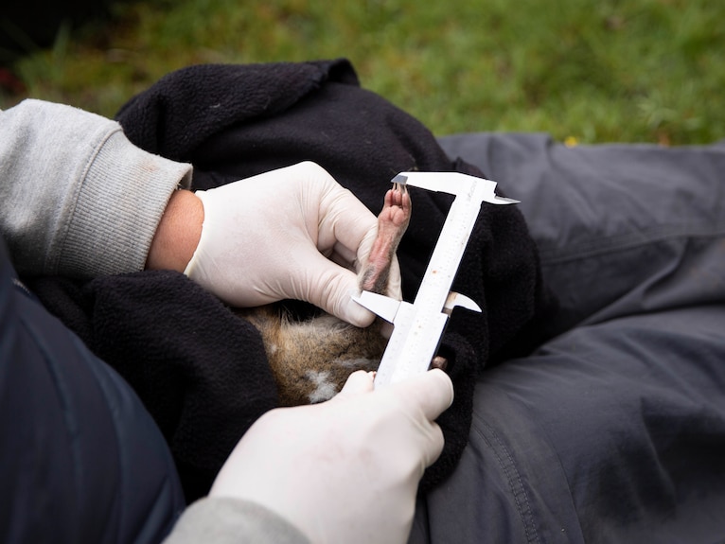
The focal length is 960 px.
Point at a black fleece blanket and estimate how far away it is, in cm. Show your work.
Pixel: (247, 143)
Edges: (58, 313), (512, 207)
Span in the image = sqrt((512 - 58)^2 + (313 - 207)^2) = 466 px
True span: about 37.9 cm
Depth = focal length * true span / span in the image = 960 * 37.9 / 466 = 78.1 cm
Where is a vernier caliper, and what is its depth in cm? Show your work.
Pixel: (435, 280)
Edges: (390, 382), (468, 176)
Span in the image = sqrt((468 - 390)^2 + (382 - 176)^2) = 220 px
True span: about 16.0 cm
Depth = focal length * true span / span in the image = 960 * 16.0 / 220 = 69.8 cm
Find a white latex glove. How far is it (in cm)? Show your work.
Pixel: (286, 242)
Edges: (203, 229), (397, 269)
Span in the image = sqrt((397 - 203)^2 + (269 - 229)^2) = 198 px
True span: about 15.5 cm
Depth = focal length * true span / span in the image = 960 * 15.5 / 198 = 75.2 cm
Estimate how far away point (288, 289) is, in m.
0.744
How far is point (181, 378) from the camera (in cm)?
68.8
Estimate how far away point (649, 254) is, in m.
0.851
